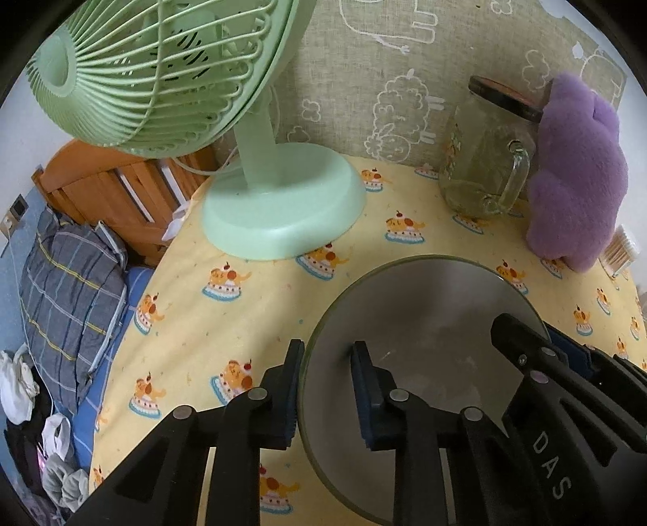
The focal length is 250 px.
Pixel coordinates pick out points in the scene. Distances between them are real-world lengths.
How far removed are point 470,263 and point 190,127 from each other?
0.513 feet

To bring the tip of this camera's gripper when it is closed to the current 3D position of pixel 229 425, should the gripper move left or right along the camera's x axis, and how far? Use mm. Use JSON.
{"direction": "left", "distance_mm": 28}

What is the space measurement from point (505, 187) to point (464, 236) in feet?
0.212

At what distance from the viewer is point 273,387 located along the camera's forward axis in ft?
0.275

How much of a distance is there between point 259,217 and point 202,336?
0.362 ft

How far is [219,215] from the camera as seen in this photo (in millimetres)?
214

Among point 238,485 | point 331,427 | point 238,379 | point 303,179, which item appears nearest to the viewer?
point 238,485

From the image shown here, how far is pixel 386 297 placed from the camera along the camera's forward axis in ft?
0.392

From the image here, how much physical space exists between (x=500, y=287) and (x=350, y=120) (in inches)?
9.78

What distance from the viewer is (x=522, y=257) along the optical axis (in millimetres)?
197

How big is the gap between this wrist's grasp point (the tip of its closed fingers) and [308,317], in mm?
48

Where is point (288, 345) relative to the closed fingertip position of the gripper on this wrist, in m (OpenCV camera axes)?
(-0.026, 0.008, 0.036)

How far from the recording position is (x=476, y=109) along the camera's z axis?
0.458 feet

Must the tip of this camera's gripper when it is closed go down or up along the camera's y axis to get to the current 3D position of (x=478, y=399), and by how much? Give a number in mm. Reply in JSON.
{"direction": "down", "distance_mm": 36}

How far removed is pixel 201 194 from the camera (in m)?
0.307

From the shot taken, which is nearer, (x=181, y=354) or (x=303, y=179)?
(x=181, y=354)

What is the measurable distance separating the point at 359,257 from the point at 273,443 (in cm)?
16.0

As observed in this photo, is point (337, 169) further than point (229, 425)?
Yes

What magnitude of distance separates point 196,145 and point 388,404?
6.02 inches

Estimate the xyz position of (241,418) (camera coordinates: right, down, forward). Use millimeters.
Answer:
(-26, 41, 64)

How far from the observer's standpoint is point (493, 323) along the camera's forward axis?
0.112 m

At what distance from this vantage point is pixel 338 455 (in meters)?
0.088

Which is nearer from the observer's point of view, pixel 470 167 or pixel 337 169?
pixel 470 167

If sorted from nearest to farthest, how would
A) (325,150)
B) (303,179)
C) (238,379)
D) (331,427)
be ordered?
(331,427) < (238,379) < (303,179) < (325,150)

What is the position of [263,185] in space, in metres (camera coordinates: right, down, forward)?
(-0.059, -0.090, 0.214)

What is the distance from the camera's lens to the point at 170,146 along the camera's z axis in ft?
0.352

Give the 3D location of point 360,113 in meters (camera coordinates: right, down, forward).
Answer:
(0.039, -0.195, 0.237)
